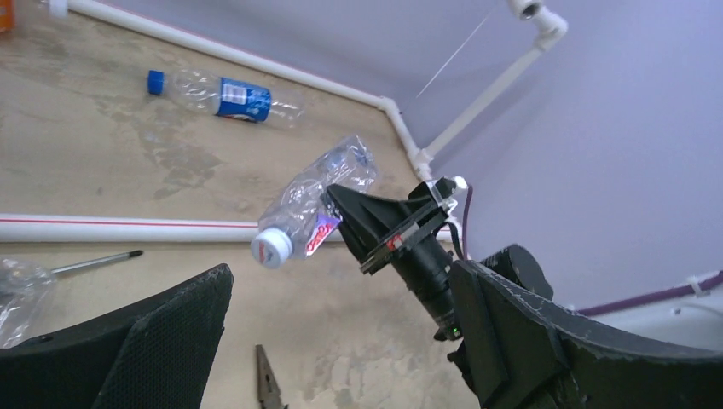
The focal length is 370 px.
Seen from the camera, of the point at column 410, row 263 and the point at column 674, row 108 the further one is the point at column 674, row 108.
Measured from the camera, the point at column 385, row 161 is 31 in away.
Along the camera's viewing axis, the point at column 379, row 143 is 32 in out.
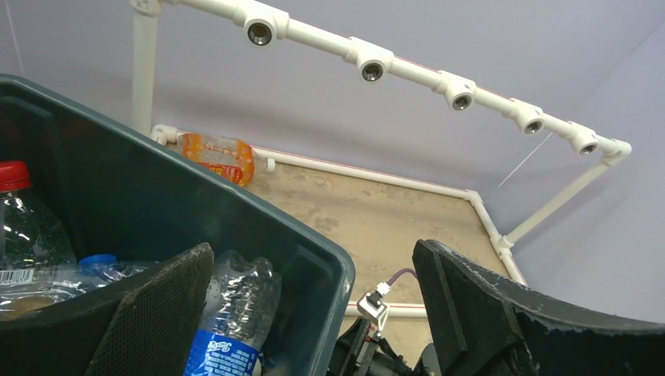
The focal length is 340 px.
Seen from the camera, of the point at column 317, row 316 and the point at column 610, row 117 the further one is the point at column 610, row 117.
Measured from the camera, the point at column 523, row 66 is 30 in away.
Along the camera's viewing axis, the point at column 226, row 70 is 26 in out.
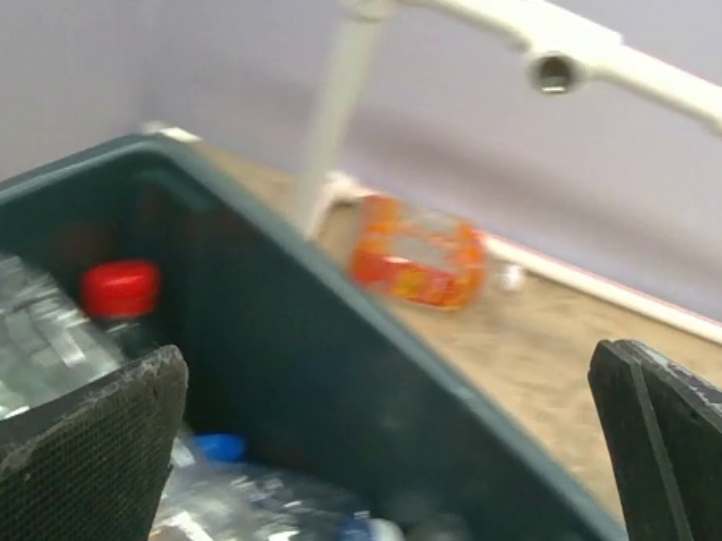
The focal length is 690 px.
Seen from the camera, of the point at column 214, row 280 and the point at column 570, row 100 the further one is the point at column 570, row 100.
Measured from the camera, the point at column 94, row 472 is 4 in away.
Along the camera's viewing axis, the point at column 170, row 226 is 14 in out.
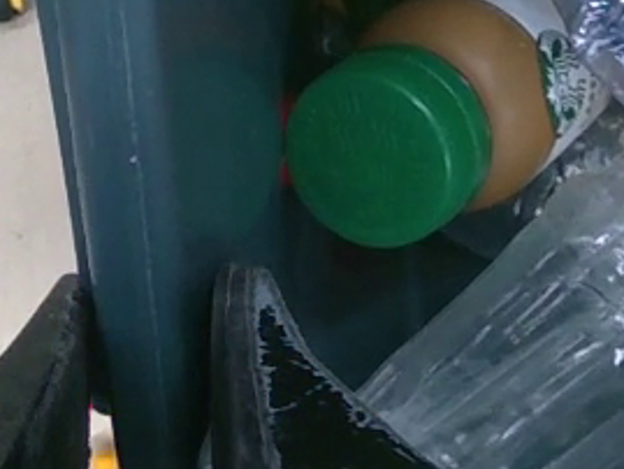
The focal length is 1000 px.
Seen from the camera, of the point at column 135, row 402 and the point at column 35, row 135 the further one is the point at column 35, row 135.
Measured from the camera, the point at column 33, row 298 is 17 in away.
Along the camera's viewing axis, the point at column 33, row 147 is 16 in out.
